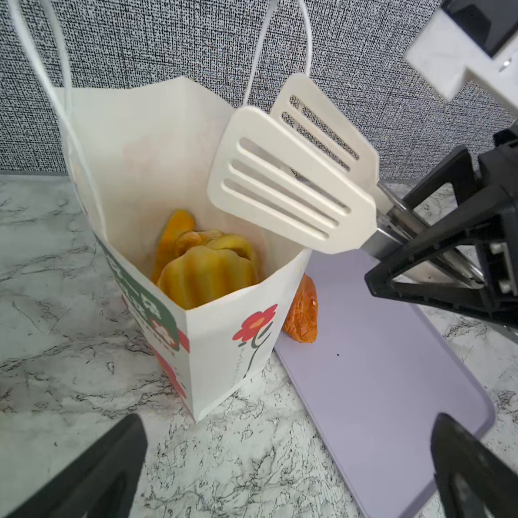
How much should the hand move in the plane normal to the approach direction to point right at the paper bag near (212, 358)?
Left by 5.1 cm, then down by 6.7 cm.
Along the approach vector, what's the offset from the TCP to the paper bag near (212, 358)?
10.2 cm.
